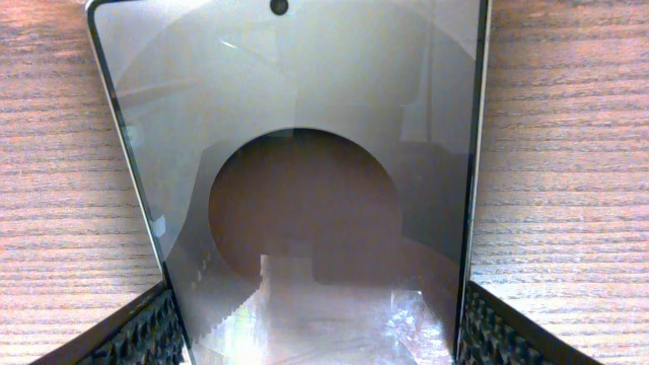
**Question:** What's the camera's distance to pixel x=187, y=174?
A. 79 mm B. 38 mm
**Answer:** A

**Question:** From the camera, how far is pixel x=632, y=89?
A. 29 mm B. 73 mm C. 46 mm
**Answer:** B

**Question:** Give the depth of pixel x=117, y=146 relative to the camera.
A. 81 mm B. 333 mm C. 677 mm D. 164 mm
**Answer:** A

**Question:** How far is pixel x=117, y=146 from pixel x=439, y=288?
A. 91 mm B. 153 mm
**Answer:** A

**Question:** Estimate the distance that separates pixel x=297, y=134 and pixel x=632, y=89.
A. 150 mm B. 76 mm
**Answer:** B

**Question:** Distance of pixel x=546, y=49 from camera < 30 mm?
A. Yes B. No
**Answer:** B

